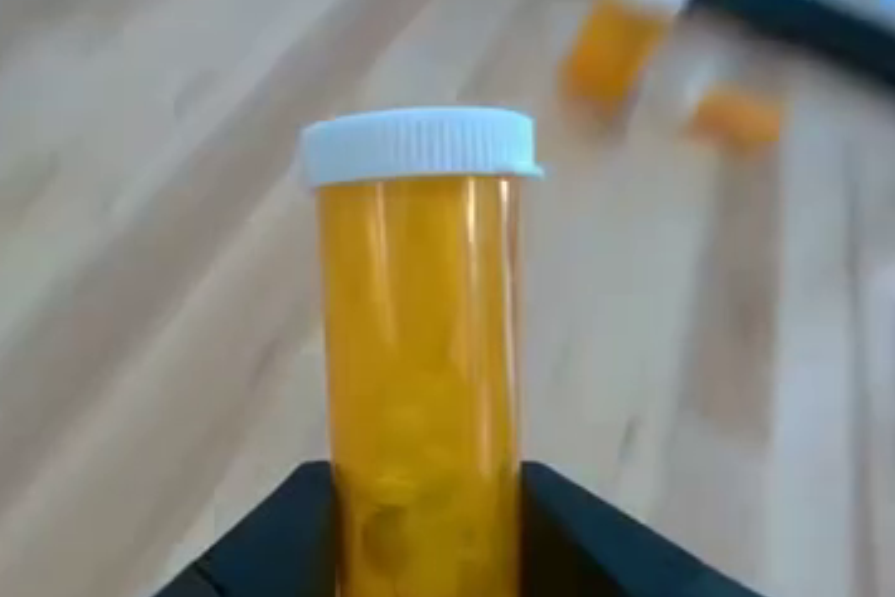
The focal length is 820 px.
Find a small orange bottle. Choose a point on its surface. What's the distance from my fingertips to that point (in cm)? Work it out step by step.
Where the fingertips would meet: pixel (419, 503), depth ≈ 11.0 cm
Small orange bottle: pixel (417, 172), depth ≈ 8.9 cm
Ahead = object depth - fingertip depth = 8.9 - 11.0 = -2.1 cm
Right of the fingertips ≈ -0.2 cm
Down from the fingertips ≈ -3.9 cm
Distance = √(ahead² + right² + down²) = √((-2.1)² + (-0.2)² + (-3.9)²) = 4.4 cm
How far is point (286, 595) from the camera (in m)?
0.07
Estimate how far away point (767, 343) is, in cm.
35.5
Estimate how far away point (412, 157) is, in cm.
8.9
